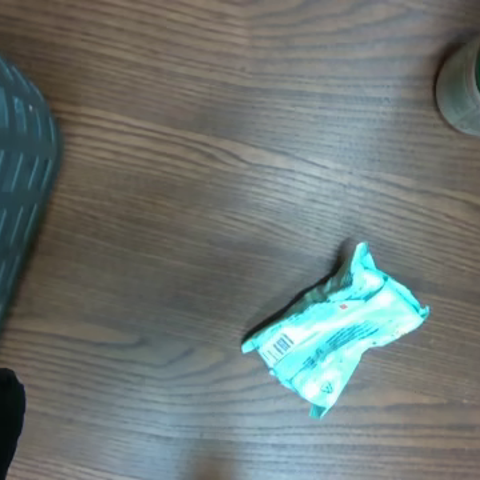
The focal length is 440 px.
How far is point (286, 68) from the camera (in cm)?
31.8
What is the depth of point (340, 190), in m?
0.329
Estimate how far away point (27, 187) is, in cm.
25.6
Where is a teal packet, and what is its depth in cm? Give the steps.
Pixel: (354, 314)
Edge pixels: (280, 382), (391, 278)
Size in the image = sqrt((391 - 280)^2 + (382 - 278)^2) = 152 px
Actual size: about 11.3 cm
Distance = focal length * actual size / size in the image = 440 * 11.3 / 152 = 32.7 cm
